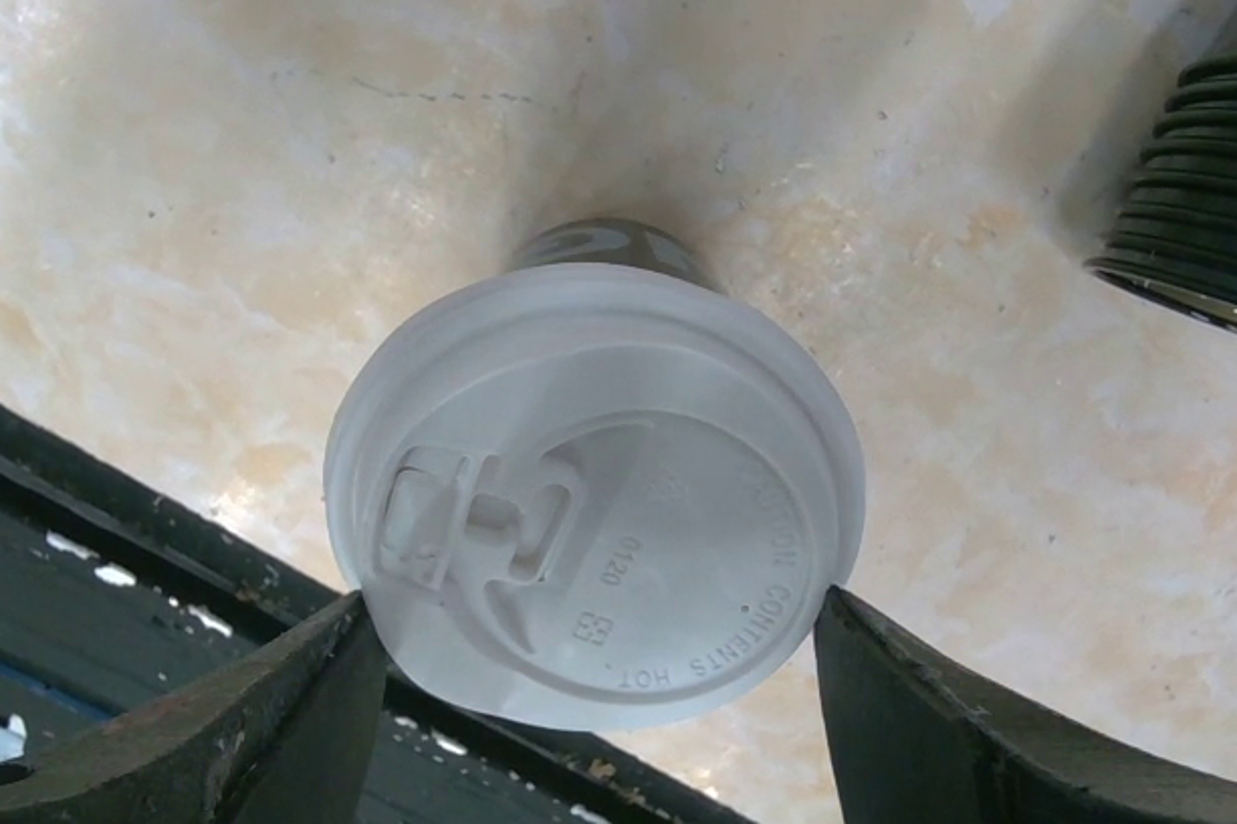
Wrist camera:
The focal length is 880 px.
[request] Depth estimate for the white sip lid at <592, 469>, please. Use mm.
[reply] That's 132 mm.
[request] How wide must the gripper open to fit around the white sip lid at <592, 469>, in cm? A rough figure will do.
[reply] Probably around 9 cm.
